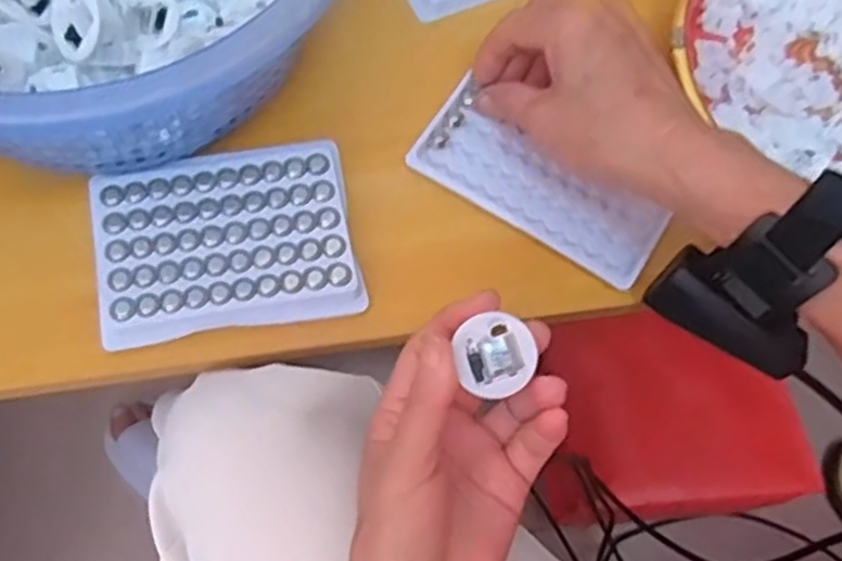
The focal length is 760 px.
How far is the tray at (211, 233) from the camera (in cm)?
37.6
